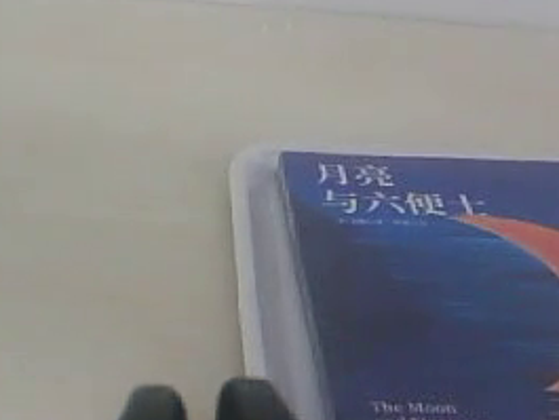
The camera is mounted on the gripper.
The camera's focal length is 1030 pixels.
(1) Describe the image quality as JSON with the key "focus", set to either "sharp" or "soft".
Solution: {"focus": "soft"}
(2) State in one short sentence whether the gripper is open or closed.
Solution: The gripper is at least partly open, with a gap between its two dark fingertips.
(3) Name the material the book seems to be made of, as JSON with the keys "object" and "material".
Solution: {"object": "book", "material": "paper"}
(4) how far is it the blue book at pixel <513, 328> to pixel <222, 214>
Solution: 13.9 cm
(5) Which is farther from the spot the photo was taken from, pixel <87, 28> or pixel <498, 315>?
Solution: Pixel <87, 28>
